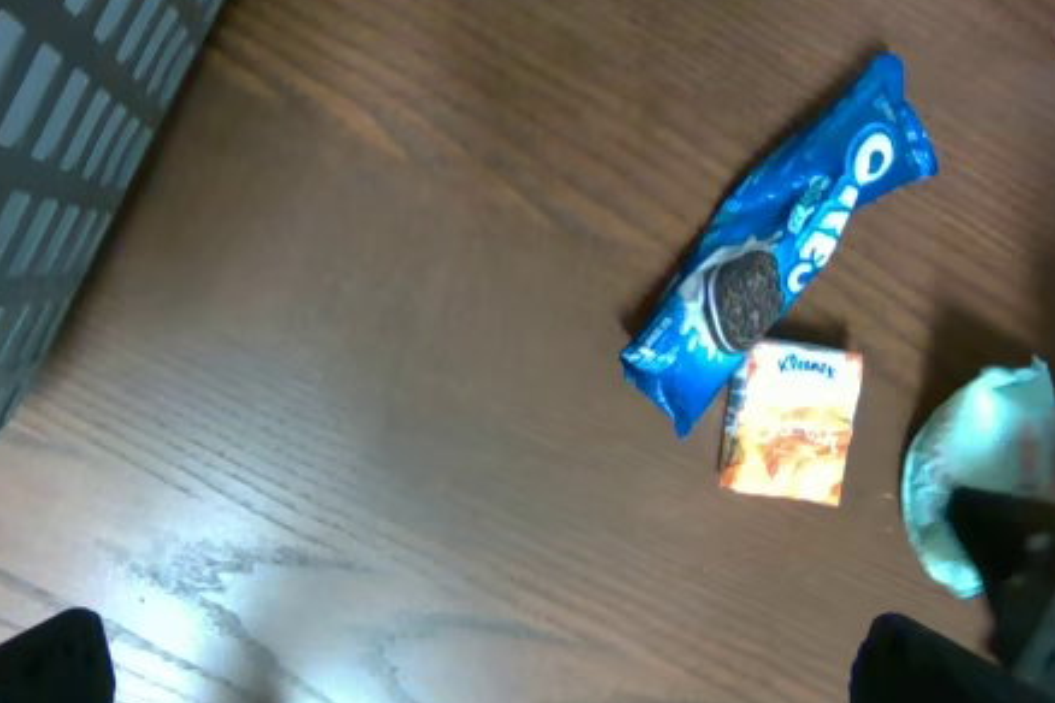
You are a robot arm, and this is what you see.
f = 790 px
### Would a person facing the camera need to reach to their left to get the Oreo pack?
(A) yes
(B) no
(A)

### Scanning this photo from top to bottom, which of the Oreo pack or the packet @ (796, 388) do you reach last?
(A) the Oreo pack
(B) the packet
(B)

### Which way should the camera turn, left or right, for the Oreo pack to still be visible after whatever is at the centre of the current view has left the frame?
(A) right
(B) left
(A)

